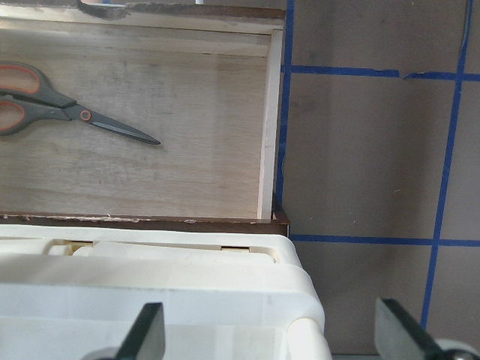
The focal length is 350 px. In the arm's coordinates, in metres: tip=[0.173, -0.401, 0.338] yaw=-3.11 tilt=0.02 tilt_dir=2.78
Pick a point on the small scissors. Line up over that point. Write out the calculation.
Small scissors: at (25, 104)
Going straight down, the gripper lands at: (260, 265)
Error right in the image ≈ -0.226 m
Error up in the image ≈ 0.118 m
Image right, in the arm's axes = (cos(yaw), sin(yaw)) = (cos(-3.11), sin(-3.11)) = (-1.000, -0.032)
Image up, in the arm's axes = (-sin(yaw), cos(yaw)) = (0.032, -1.000)
Move = error right · image right + error up · image up = -0.226 · (-1.000, -0.032) + 0.118 · (0.032, -1.000) = (0.230, -0.111) m
New position = tip + move = (0.173, -0.401) + (0.230, -0.111) = (0.403, -0.512) m
Length of the move = √(0.230² + (-0.111)²) = 0.255 m
Lined up before the move (within 0.02 m)? 0.255 ≥ 0.02, so no
